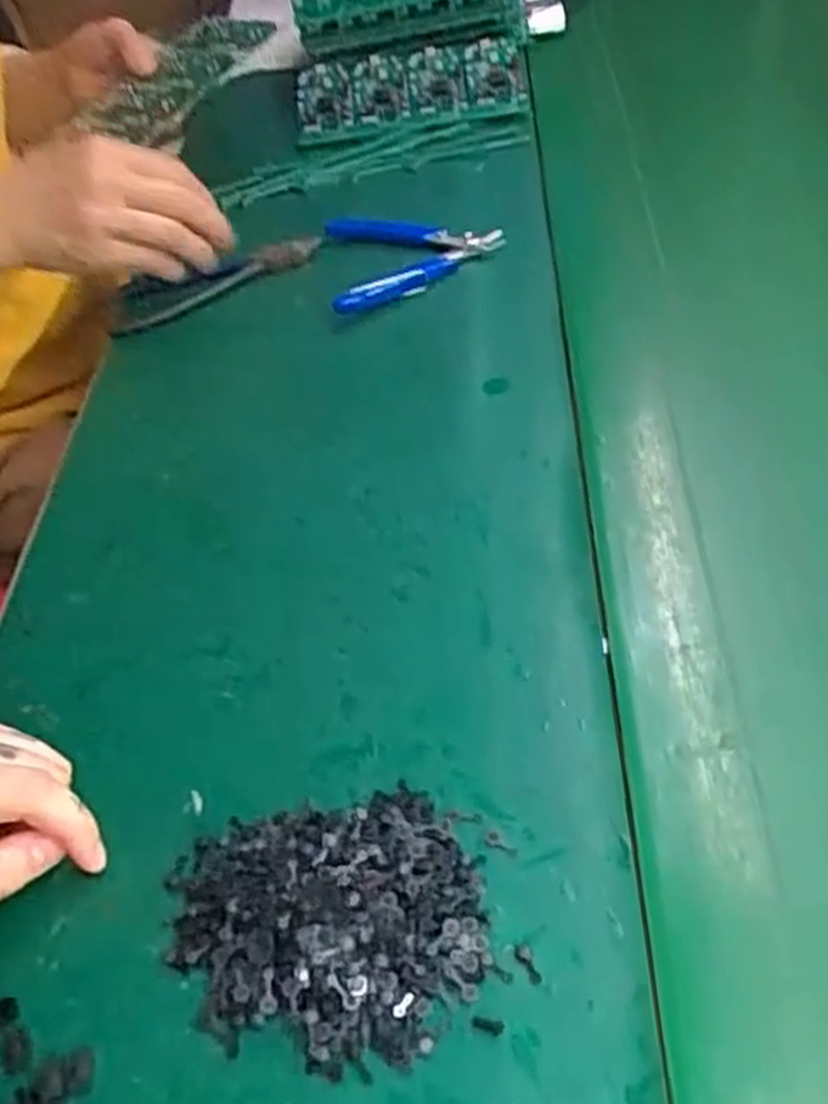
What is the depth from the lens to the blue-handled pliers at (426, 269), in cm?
65.2
